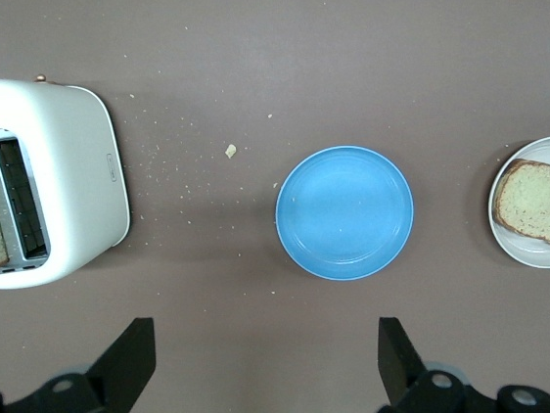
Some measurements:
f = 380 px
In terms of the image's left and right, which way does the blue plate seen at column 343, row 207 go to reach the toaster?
Left.
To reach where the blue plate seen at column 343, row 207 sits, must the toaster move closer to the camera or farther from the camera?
Farther.
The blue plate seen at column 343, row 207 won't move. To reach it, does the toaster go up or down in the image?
Down.
